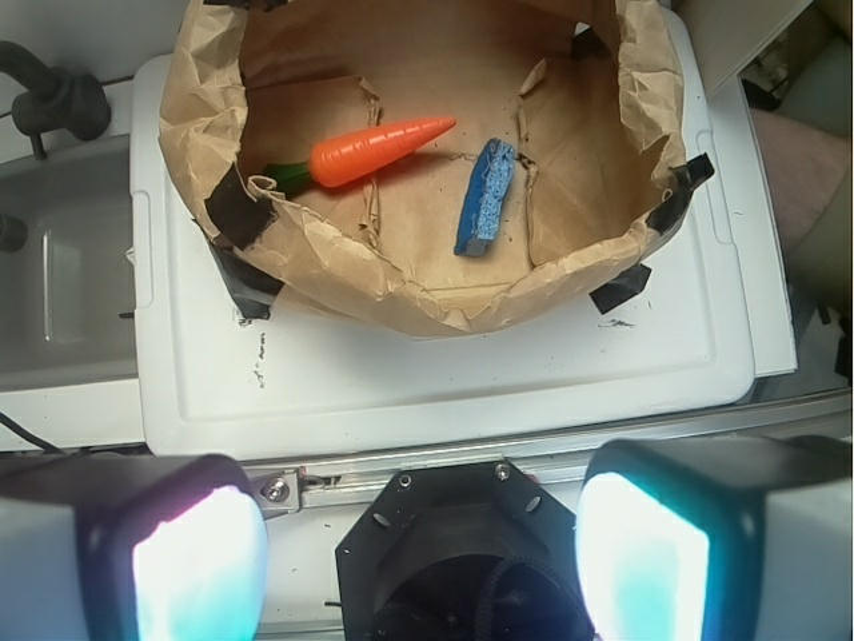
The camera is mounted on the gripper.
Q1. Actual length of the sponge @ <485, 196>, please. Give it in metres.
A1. 0.077

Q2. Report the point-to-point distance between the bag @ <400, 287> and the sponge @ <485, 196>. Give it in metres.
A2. 0.138

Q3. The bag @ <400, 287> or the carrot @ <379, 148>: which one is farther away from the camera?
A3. carrot

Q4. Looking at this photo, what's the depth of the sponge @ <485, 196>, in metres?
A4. 0.279

